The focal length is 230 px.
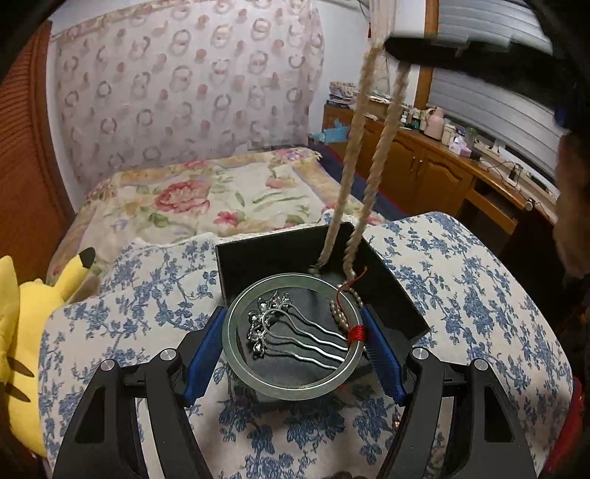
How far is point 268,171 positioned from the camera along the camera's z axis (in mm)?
1074

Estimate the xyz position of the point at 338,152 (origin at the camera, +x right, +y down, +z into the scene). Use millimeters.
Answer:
(349, -786, 1676)

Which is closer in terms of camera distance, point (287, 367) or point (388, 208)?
point (287, 367)

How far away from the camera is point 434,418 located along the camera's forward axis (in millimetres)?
41

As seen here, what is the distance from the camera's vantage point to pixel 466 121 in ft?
3.646

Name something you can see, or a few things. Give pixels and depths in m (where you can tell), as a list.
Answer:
- open black box (258, 258): 0.198 m
- floral blanket (221, 195): 0.887 m
- yellow plush toy (26, 332)
- silver hair comb (280, 326): 0.188 m
- pearl necklace (341, 317)
- pale green bangle (291, 392)

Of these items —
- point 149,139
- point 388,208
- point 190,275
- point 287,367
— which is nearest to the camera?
point 287,367

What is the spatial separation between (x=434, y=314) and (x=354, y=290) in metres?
0.099

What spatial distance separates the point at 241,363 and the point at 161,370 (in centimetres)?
4.0

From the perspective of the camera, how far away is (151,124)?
131.2cm

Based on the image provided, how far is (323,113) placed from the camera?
192.1 centimetres

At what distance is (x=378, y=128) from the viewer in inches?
55.63

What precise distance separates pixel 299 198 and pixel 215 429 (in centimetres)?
85.2

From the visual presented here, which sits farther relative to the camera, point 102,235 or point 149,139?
point 149,139

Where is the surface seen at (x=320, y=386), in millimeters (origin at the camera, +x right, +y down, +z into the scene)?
(12, 60, 87)

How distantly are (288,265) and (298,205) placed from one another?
666 millimetres

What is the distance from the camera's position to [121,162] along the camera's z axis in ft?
4.464

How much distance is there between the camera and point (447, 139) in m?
1.150
